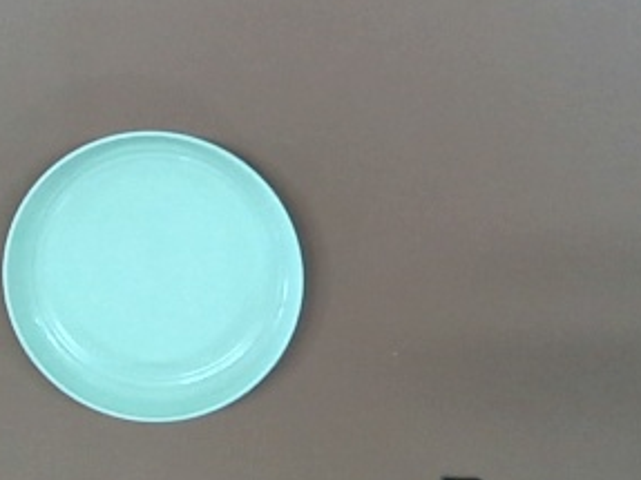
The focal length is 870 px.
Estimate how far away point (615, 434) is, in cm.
60.7
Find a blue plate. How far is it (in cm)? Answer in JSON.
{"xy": [150, 273], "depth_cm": 59.0}
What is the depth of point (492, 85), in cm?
56.9
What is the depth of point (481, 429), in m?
0.61
